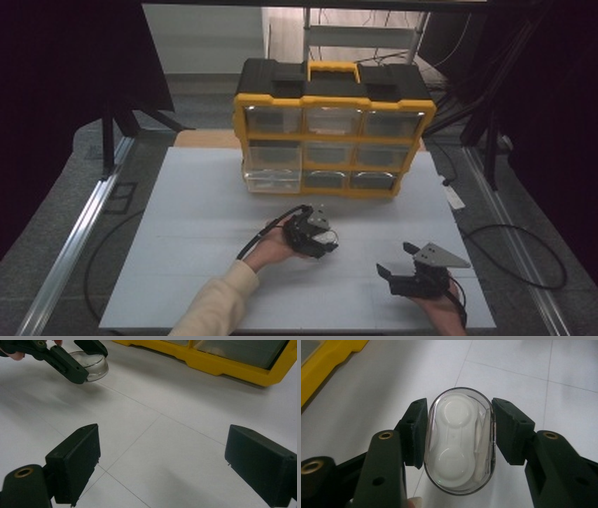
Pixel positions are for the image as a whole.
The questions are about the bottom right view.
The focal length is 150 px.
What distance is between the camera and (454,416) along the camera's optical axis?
8.4cm

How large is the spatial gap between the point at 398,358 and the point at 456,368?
0.068 m

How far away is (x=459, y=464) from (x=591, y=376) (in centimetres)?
18.7

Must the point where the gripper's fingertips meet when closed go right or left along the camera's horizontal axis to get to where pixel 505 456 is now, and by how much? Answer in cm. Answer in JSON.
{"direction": "right", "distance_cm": 3.0}

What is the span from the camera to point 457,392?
0.292 feet

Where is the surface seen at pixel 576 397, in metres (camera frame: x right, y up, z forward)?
(0.129, 0.028, 0.154)

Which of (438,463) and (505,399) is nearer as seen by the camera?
(438,463)

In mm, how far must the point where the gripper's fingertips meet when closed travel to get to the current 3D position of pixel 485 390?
67

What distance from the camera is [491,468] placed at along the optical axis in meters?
0.088

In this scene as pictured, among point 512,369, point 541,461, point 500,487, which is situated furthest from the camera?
point 512,369

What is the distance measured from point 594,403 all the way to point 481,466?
0.504 ft

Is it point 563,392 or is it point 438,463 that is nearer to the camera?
point 438,463

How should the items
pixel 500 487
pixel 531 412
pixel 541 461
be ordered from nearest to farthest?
pixel 541 461
pixel 500 487
pixel 531 412

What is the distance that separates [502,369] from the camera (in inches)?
6.63

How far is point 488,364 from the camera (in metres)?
0.171

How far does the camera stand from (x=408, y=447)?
8.3 centimetres

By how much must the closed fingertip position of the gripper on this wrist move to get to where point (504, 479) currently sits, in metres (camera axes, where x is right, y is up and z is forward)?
(0.040, -0.050, 0.016)

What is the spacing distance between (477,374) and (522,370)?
5.0 cm

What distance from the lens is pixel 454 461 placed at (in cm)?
7.6

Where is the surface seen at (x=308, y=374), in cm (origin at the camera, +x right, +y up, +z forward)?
(-12.8, 4.6, 13.7)

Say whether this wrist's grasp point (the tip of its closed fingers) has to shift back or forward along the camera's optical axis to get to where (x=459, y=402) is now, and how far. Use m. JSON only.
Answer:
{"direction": "back", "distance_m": 0.021}

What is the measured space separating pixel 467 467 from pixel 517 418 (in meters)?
0.038

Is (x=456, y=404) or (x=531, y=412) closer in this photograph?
(x=456, y=404)

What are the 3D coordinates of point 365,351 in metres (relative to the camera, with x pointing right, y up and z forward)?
(-0.099, 0.086, 0.179)

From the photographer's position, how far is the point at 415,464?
0.087 meters

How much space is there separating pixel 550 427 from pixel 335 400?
21.2 centimetres

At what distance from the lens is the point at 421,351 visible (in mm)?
179
